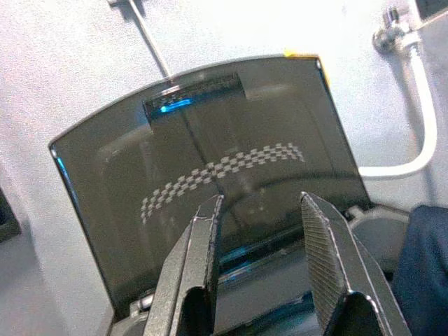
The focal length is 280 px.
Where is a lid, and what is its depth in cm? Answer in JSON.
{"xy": [248, 131], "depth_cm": 43.1}
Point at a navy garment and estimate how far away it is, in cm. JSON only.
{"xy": [421, 278], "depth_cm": 29.3}
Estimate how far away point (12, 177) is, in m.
0.526
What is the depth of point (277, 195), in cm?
42.7
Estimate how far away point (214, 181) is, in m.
0.416
